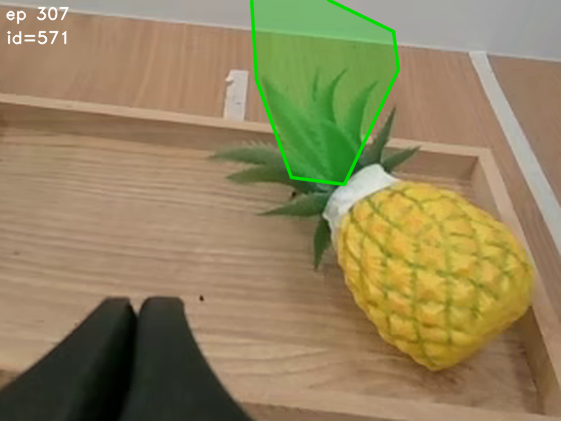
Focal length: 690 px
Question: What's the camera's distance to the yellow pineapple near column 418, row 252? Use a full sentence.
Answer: The camera sees the yellow pineapple near column 418, row 252 at a depth of 0.237 m.

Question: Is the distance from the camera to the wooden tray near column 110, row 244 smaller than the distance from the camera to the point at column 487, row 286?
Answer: No.

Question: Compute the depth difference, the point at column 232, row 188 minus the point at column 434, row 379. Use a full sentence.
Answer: Seen from the camera, the point at column 232, row 188 lies further off than the point at column 434, row 379 by about 0.065 m.

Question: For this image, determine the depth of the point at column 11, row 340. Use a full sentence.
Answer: From the lens, the point at column 11, row 340 is about 0.247 m away.

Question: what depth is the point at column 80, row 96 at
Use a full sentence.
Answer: The point at column 80, row 96 is at a depth of 0.385 m.

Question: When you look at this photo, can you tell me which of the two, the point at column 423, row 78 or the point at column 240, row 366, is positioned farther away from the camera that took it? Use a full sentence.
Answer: Comparing the point at column 240, row 366 and the point at column 423, row 78, the more distant object is the point at column 423, row 78.

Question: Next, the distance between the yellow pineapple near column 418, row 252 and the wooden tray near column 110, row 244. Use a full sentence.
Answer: The distance from the yellow pineapple near column 418, row 252 to the wooden tray near column 110, row 244 is 0.129 m.

